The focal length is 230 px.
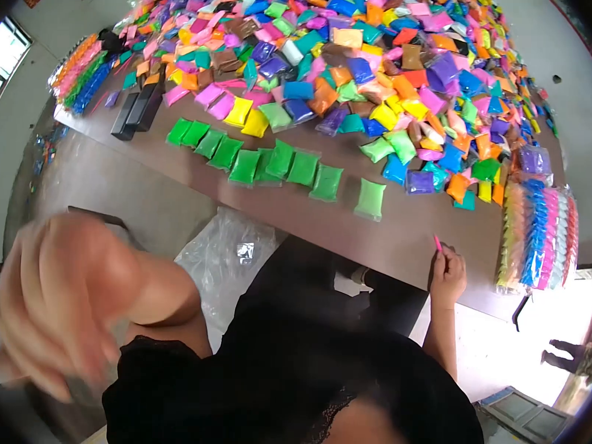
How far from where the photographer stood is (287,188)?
0.431m

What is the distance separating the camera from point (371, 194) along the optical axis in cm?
41.8

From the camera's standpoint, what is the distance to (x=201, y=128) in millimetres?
441

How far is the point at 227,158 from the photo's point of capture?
43.1 cm

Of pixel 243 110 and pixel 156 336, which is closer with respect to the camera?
pixel 156 336

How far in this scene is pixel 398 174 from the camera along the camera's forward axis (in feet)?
1.377

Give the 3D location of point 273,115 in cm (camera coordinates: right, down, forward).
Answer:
(-4.6, -21.8, 43.2)

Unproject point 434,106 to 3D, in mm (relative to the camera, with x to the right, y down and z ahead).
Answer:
(302, -245, 377)

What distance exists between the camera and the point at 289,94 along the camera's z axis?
42.5 centimetres

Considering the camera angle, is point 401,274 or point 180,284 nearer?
point 180,284

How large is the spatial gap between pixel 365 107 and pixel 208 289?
0.696 metres

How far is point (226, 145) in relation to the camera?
1.412 feet

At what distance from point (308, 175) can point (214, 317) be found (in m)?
0.453

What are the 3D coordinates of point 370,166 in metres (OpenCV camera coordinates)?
(0.151, -0.110, 0.430)

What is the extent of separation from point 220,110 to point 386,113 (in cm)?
35.8

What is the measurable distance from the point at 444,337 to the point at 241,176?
1.687 ft

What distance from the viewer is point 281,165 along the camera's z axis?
42.0cm

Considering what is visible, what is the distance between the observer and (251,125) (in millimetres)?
435

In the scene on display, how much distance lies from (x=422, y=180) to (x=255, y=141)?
35.6 cm

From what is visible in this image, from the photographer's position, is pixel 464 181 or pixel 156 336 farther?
pixel 464 181

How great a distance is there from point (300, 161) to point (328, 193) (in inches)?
3.23
